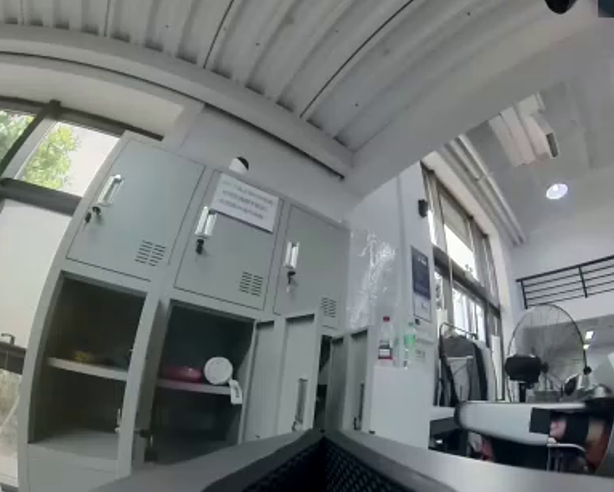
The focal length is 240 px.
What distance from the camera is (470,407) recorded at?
123 mm

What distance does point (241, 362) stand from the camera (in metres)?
0.72

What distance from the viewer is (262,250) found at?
2.565ft

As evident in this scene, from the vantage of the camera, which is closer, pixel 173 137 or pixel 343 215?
pixel 173 137

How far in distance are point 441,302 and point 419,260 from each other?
1.02 meters

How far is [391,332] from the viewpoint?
0.98 metres

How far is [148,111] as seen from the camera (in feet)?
4.54

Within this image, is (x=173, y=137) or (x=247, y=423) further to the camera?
(x=173, y=137)

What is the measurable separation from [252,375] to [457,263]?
3.74 meters

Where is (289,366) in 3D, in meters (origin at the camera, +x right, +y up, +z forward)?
(-0.044, -0.278, 0.516)

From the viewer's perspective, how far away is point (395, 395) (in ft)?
2.56

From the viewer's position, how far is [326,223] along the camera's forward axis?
38.94 inches

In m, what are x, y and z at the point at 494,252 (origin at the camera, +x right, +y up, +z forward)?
(4.332, 0.057, 4.838)

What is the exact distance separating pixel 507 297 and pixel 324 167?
4991 mm

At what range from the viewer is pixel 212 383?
0.63 metres

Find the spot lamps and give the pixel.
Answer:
(557,189)

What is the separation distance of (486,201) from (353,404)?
5.67 meters
